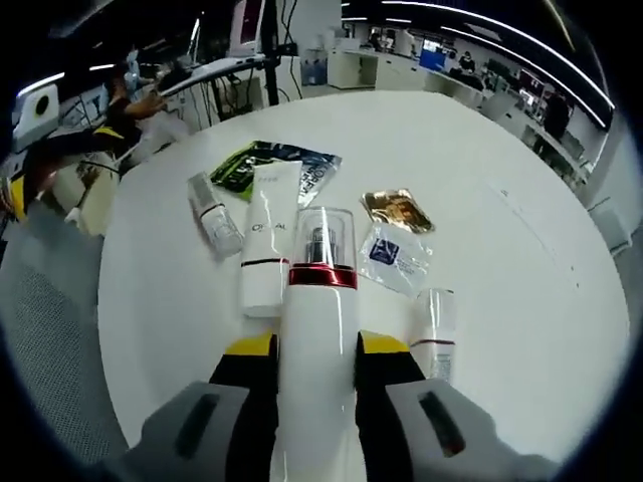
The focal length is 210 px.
Q: Can you see whether point <488, 145> or point <300, 339> is farther from the camera?
A: Point <488, 145>.
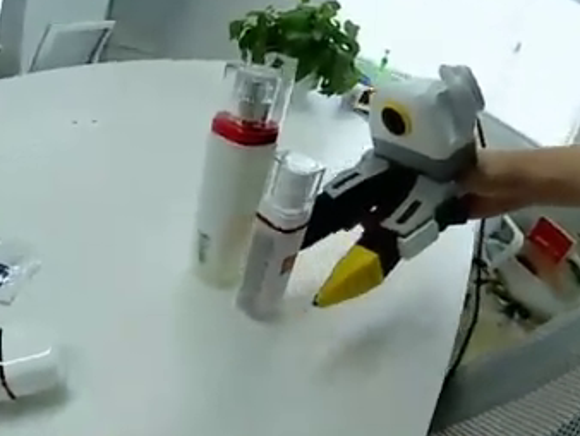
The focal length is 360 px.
Q: Can you see whether point <194, 198> or point <12, 222> is farther from the camera?
A: Point <194, 198>.
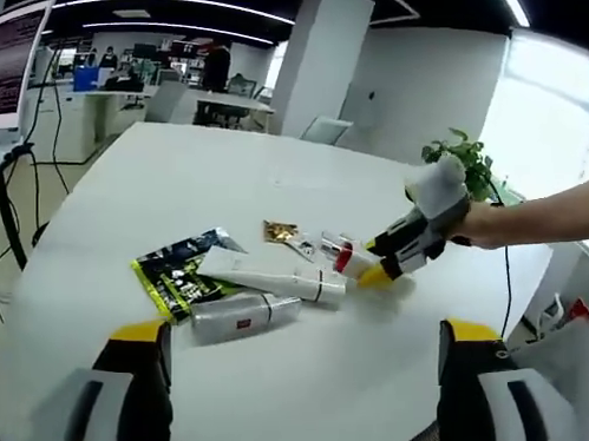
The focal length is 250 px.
Q: Can you see whether point <294, 341> or point <276, 28> is farther from the camera?
A: Point <276, 28>.
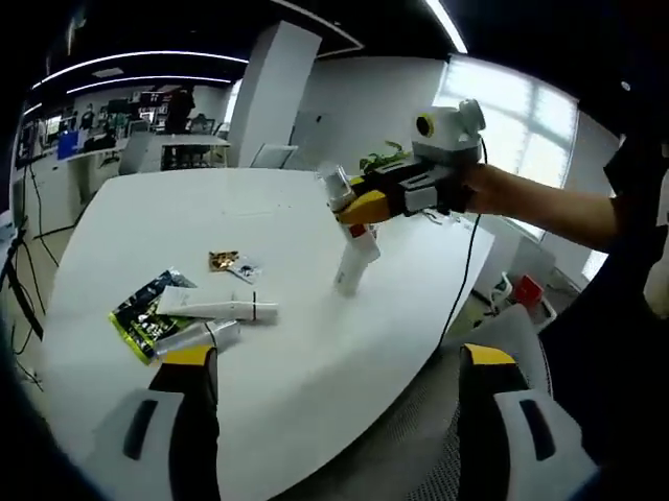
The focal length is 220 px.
Q: Can you see whether point <388, 96> or point <238, 288> is farther from the camera?
A: Point <388, 96>.
